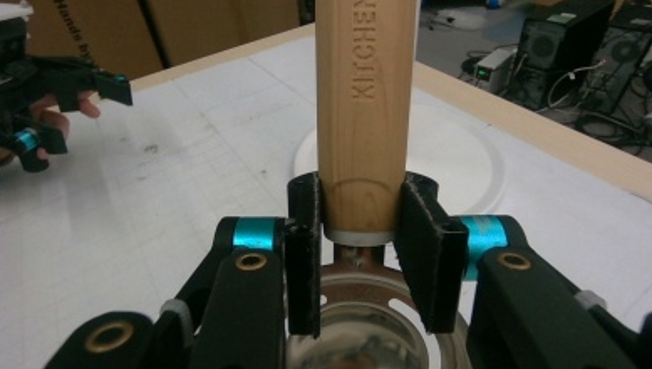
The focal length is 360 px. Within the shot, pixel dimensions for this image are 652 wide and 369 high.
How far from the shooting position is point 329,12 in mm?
89

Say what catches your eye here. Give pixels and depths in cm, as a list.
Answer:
- utensil [361, 96]: 9.4 cm

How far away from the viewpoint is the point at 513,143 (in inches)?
15.29

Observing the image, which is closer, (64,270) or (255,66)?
(64,270)

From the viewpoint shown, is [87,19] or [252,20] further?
[252,20]

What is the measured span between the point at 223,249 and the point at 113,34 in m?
1.92

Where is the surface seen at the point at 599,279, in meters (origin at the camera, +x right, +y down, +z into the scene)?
(0.200, 0.069, 0.266)

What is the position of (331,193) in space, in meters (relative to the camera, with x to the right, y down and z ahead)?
(0.001, 0.003, 0.102)

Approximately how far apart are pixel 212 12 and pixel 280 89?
57.20 inches

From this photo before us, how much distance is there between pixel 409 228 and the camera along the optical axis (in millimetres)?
94

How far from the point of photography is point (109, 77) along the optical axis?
14.76 inches

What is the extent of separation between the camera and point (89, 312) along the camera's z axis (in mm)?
274

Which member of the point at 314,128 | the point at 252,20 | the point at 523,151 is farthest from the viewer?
the point at 252,20

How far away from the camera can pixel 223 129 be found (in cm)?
45.3

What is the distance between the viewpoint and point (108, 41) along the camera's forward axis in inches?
63.62

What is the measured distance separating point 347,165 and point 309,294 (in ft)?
0.12

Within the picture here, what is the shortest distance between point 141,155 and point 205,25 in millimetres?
1529

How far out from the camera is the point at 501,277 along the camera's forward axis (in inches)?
2.51
